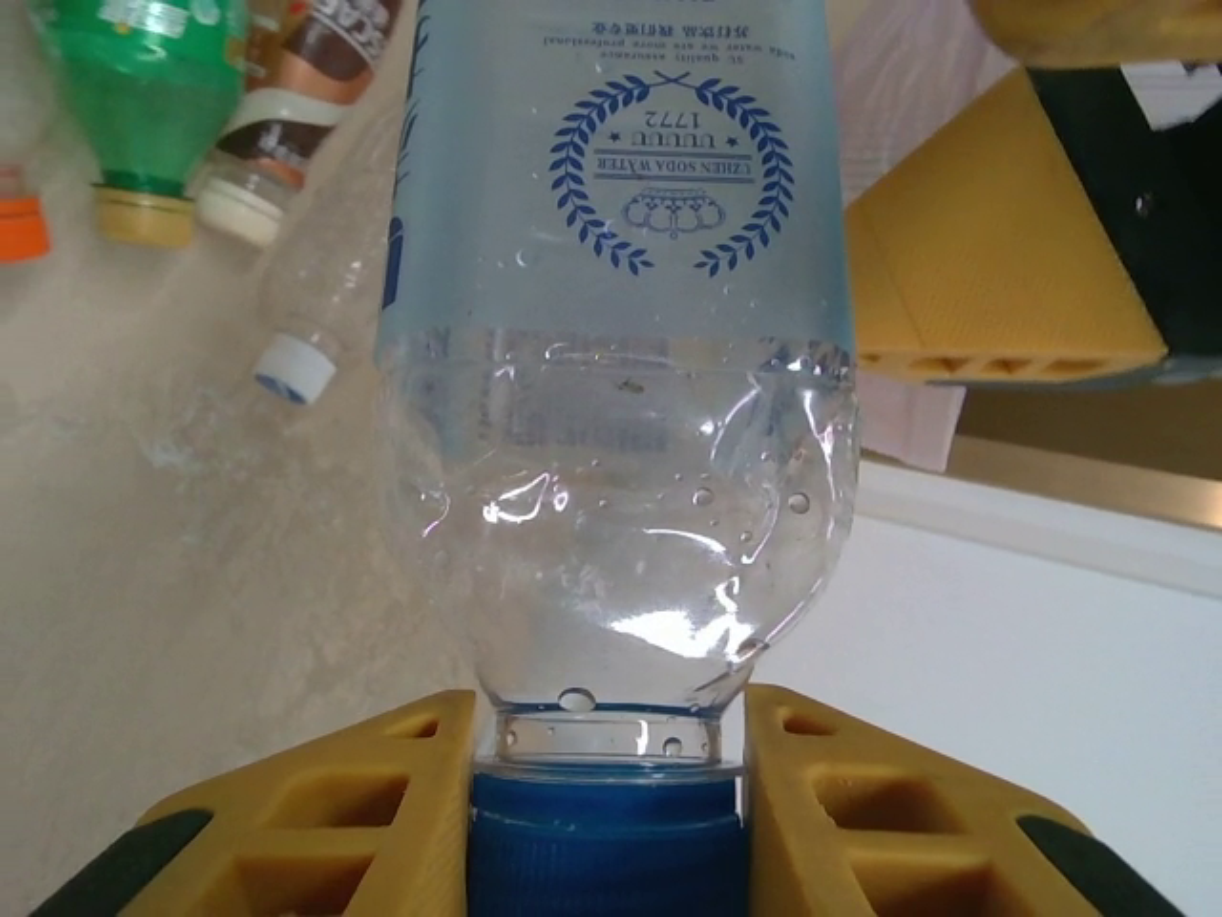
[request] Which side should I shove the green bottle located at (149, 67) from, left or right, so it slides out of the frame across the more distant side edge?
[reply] left
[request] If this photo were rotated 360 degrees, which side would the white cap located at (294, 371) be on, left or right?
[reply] left
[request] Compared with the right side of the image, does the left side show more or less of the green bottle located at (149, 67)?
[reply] more
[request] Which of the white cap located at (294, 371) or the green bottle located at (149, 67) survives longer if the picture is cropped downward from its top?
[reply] the white cap
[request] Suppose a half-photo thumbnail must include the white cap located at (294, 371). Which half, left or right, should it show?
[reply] left
